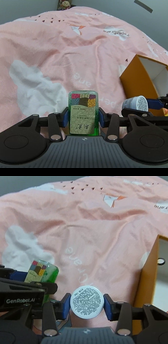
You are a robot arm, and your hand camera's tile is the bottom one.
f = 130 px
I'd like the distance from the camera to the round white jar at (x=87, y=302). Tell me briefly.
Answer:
0.122 m.
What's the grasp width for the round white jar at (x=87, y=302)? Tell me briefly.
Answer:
0.034 m, roughly.
